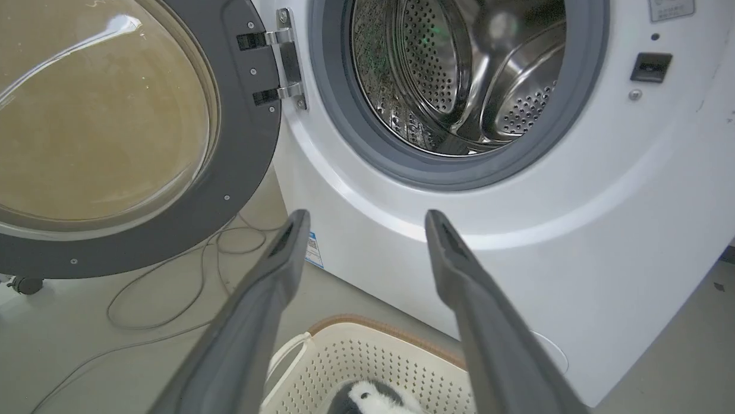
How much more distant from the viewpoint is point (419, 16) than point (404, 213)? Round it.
About 19 cm.

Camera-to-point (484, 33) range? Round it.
About 59 cm.

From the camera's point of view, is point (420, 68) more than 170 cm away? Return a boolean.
False

